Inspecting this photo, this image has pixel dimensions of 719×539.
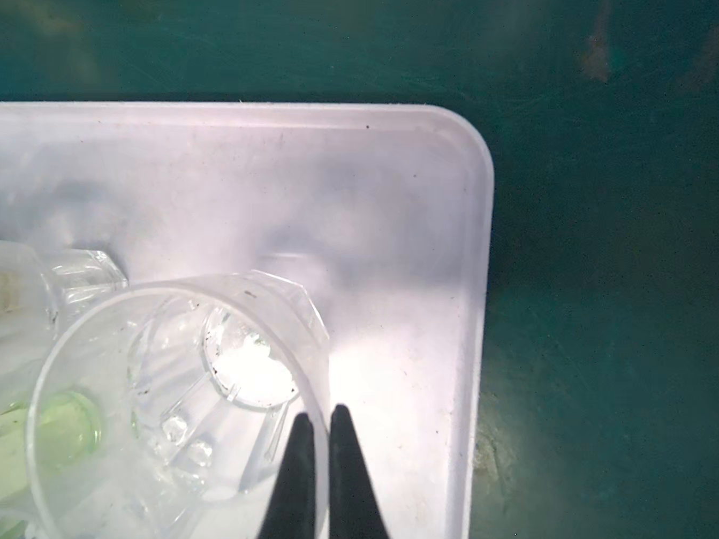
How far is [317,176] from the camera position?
0.645 ft

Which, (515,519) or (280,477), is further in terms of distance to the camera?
(515,519)

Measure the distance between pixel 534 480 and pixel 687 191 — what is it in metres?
0.145

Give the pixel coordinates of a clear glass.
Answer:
(182, 402)

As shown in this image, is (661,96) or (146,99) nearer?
(661,96)

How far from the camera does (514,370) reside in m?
0.198

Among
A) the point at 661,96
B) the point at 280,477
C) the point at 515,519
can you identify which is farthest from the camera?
the point at 515,519

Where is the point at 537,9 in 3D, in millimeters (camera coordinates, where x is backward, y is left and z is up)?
(-182, -88, 123)

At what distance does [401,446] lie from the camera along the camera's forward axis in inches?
8.06

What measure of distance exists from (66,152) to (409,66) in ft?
0.745

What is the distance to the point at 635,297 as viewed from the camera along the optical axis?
0.190 m

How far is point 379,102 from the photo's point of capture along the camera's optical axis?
7.59 inches

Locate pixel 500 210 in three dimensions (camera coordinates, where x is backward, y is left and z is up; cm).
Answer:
(-19.2, -6.9, 3.0)

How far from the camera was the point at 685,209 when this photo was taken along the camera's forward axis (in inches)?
7.26

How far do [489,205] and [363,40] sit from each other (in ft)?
0.353

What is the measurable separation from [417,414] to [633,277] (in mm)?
118

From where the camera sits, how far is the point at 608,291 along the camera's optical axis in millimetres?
190

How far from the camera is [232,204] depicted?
203 mm
